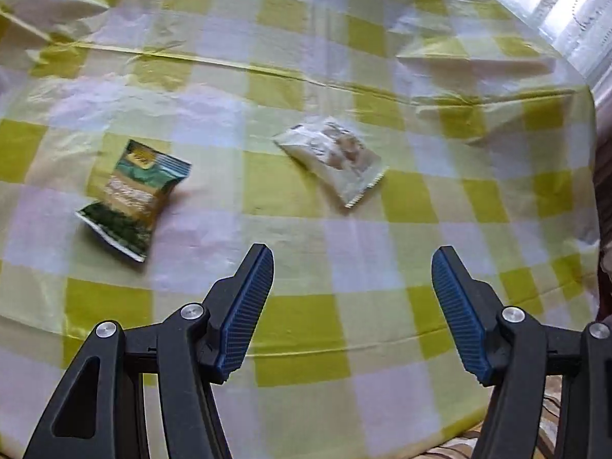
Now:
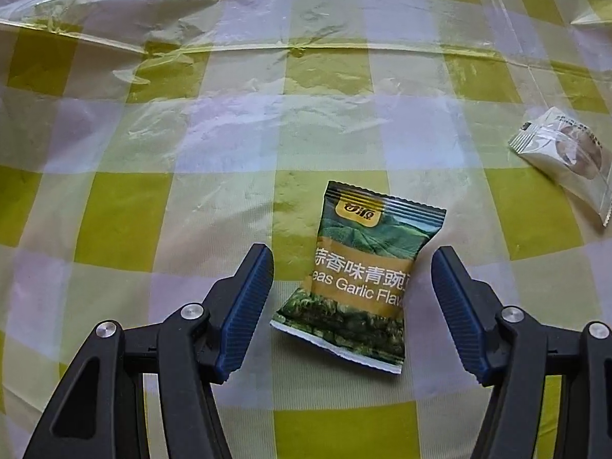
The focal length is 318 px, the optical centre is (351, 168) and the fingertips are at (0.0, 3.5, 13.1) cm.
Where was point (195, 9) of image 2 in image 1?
[91, 13]
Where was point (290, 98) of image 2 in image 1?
[129, 89]
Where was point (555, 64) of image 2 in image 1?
[357, 86]
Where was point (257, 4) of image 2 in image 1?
[132, 17]
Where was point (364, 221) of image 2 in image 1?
[142, 165]
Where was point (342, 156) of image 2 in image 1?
[147, 129]
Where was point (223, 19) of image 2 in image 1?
[107, 24]
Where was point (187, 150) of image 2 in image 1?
[59, 113]
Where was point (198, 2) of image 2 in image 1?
[94, 8]
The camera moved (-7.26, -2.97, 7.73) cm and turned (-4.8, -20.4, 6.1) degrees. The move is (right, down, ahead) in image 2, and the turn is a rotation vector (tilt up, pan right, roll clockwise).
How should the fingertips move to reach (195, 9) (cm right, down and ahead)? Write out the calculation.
Match in image 1: (91, 13)
Lens distortion: too large to triangulate
Depth by eye ~ 21.3 cm
Right of the camera ~ -12.7 cm
Down from the camera ~ -12.9 cm
Offset = (right, down, depth) - fingertips = (-12.7, -12.9, 21.3) - (0.0, 3.5, 13.1) = (-12.7, -16.4, 8.2) cm
Between the fingers? no
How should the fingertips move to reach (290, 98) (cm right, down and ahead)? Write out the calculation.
Match in image 1: (129, 89)
Lens distortion: too large to triangulate
Depth by eye ~ 18.5 cm
Right of the camera = (x - centre x) * depth / focal length = (290 - 351) * 18.5 / 318 = -3.5 cm
Down from the camera = (y - centre y) * depth / focal length = (98 - 168) * 18.5 / 318 = -4.1 cm
Offset = (right, down, depth) - fingertips = (-3.5, -4.1, 18.5) - (0.0, 3.5, 13.1) = (-3.5, -7.6, 5.4) cm
Between the fingers? no
